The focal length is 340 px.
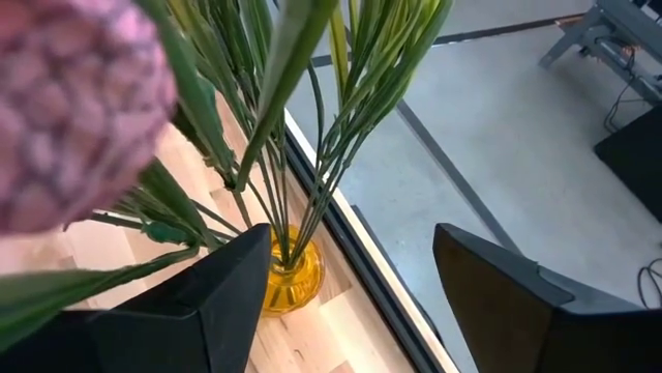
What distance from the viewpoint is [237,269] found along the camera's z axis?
0.242 feet

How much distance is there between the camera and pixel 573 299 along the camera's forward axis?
61mm

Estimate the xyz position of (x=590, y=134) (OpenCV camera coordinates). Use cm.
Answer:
(163.8, -31.1, 209.1)

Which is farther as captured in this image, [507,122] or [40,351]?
[507,122]

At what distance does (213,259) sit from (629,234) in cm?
232.0

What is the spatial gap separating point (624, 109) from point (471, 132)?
48.15 inches

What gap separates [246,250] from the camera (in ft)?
0.271

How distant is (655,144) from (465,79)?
1033 mm

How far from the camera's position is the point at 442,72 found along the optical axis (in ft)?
6.668

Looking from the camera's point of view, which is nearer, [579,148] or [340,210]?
[340,210]

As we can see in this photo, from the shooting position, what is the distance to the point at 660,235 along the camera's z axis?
1.799 metres

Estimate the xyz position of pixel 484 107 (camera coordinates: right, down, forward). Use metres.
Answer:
(0.910, -0.449, 1.968)

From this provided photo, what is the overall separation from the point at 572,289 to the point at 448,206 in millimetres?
1554

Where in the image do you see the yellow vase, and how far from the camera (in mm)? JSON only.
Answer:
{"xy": [291, 280], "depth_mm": 265}

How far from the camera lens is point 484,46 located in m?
2.303

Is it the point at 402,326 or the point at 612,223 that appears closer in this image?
the point at 402,326

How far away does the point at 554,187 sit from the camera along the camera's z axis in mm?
1781

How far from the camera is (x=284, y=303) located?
0.904ft
